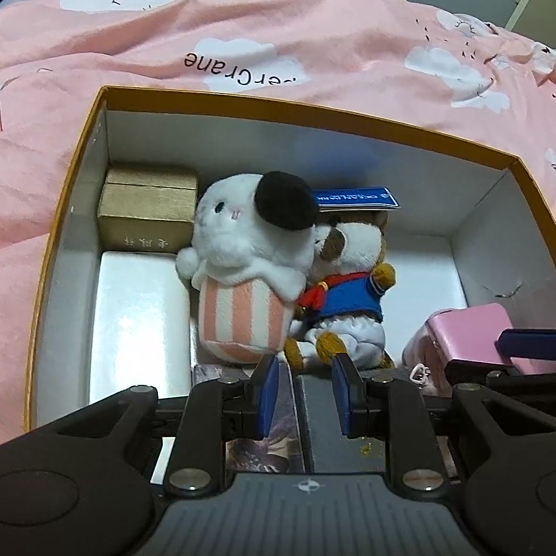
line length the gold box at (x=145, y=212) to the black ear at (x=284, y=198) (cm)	7.9
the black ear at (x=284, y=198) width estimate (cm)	3.5
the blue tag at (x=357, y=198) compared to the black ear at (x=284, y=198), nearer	black ear
